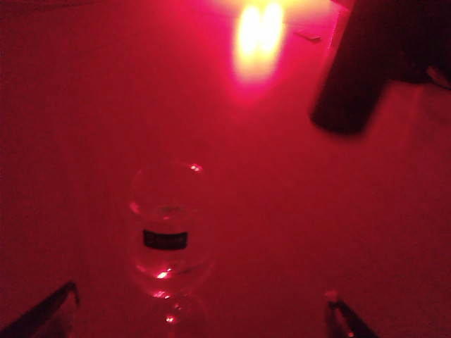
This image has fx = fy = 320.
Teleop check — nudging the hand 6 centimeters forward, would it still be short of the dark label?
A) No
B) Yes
B)
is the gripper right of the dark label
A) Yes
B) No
A)
